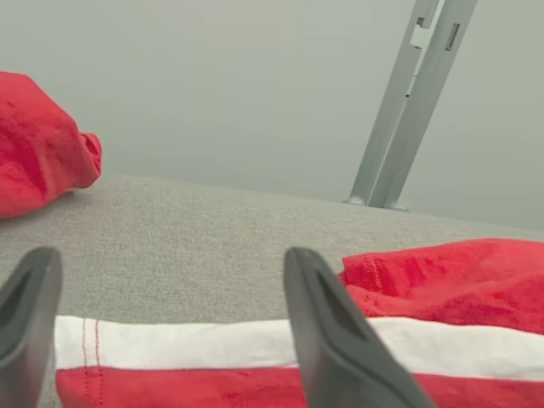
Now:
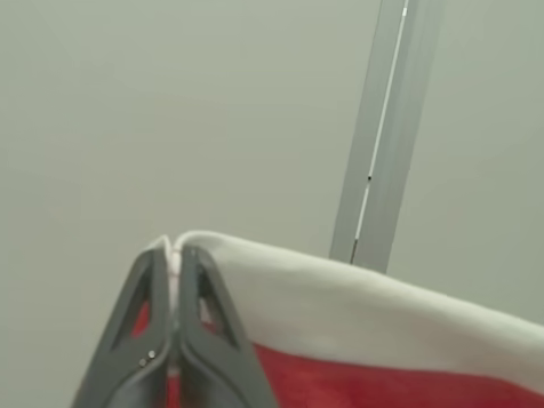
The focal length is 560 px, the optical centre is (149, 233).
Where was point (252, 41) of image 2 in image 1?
out of view
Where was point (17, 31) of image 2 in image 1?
out of view
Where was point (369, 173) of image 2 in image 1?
out of view
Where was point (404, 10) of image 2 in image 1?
out of view
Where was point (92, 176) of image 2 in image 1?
out of view
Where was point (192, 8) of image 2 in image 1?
out of view
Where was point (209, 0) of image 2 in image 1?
out of view
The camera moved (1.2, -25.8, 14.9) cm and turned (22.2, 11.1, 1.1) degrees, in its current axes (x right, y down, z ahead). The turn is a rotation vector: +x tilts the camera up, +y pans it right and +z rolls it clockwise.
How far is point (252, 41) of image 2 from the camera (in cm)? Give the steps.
In image 1: out of view, so can't triangulate
Estimated depth ≈ 56.6 cm
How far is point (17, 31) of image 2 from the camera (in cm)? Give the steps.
In image 1: out of view, so can't triangulate
Estimated depth ≈ 52.1 cm
